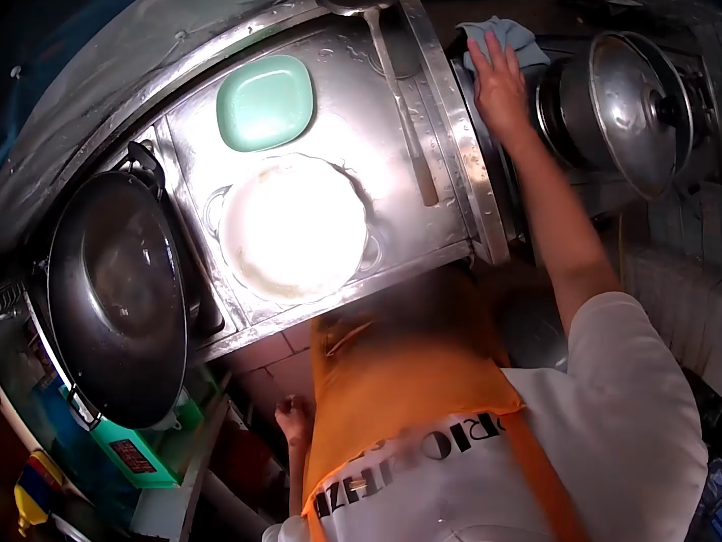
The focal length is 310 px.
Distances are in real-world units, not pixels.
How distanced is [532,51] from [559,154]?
7.50 inches

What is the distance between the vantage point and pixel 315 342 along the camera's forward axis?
615mm

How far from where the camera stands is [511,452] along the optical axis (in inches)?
6.81

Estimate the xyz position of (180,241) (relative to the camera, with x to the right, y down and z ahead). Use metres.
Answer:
(-0.317, -0.056, 0.480)

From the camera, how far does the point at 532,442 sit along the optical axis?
0.17 m

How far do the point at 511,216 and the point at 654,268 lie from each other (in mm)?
815

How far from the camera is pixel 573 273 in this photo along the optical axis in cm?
28.8

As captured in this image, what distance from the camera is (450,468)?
18.5cm

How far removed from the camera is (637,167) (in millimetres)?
240

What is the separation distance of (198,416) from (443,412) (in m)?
1.22

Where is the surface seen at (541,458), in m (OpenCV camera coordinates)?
(0.117, 0.126, 0.157)

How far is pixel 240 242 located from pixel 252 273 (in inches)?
1.87

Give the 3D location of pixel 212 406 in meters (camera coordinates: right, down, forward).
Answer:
(-0.657, 0.551, 1.139)

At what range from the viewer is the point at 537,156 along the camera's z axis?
0.32m

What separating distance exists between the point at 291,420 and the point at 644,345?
1.930 ft

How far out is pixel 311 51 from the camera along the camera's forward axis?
38.8cm

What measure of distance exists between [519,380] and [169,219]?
554 mm

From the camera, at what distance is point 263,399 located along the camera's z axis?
139.5 centimetres
